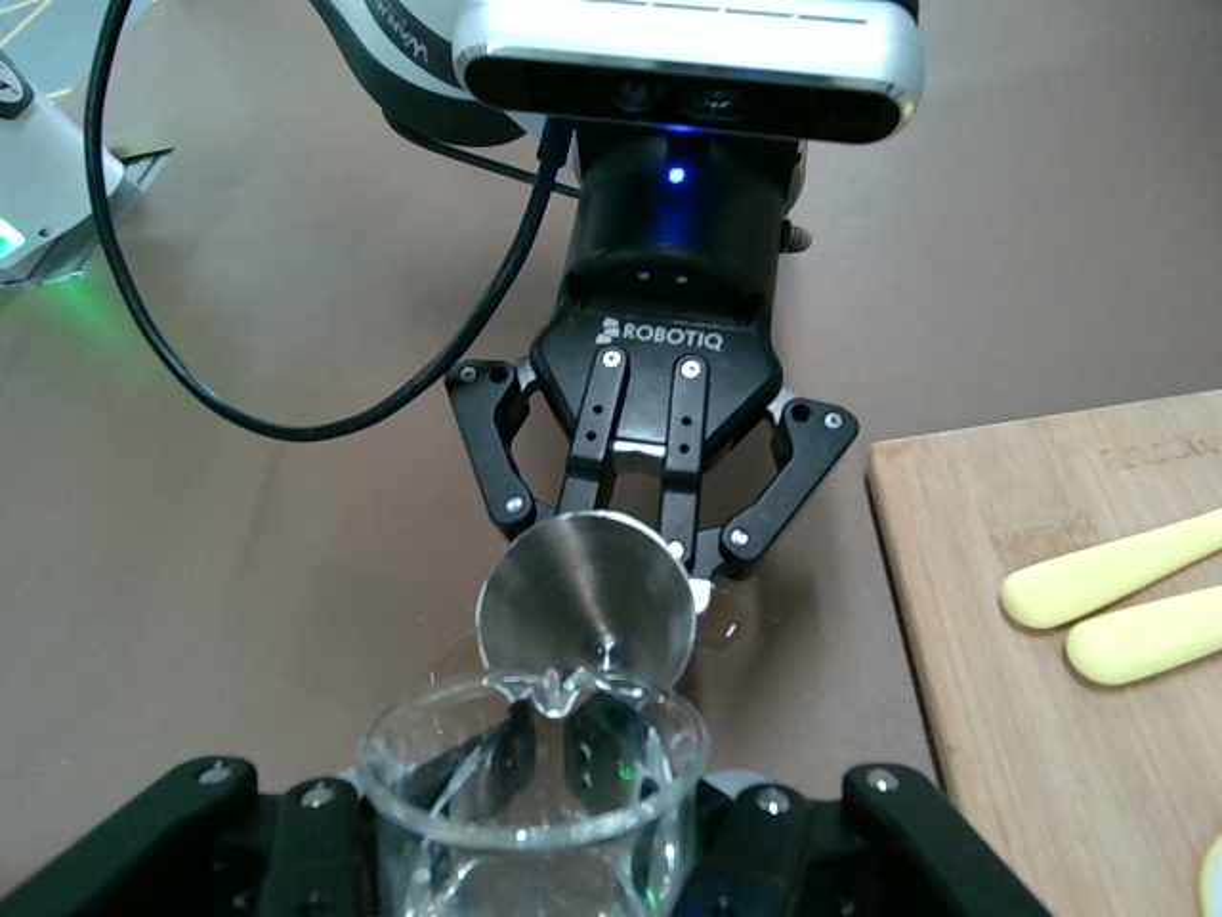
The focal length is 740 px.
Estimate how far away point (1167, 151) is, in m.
0.397
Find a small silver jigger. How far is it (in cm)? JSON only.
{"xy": [587, 591], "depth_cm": 19.4}
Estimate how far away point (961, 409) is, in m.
0.336
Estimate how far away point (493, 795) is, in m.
0.116
